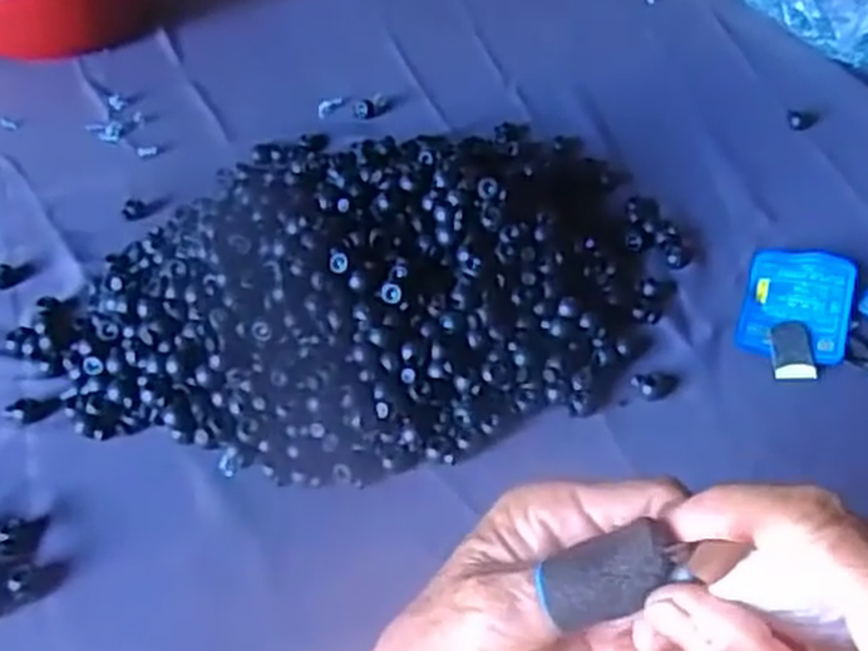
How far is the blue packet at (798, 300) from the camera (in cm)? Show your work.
Opposite edges: (839, 255), (818, 366)
True span: about 7.3 cm
Span in pixels = sqrt((839 - 818)^2 + (366 - 255)^2) = 113 px
Focal length: about 960 px
Depth = focal length * true span / span in pixels = 960 * 7.3 / 113 = 62.0 cm
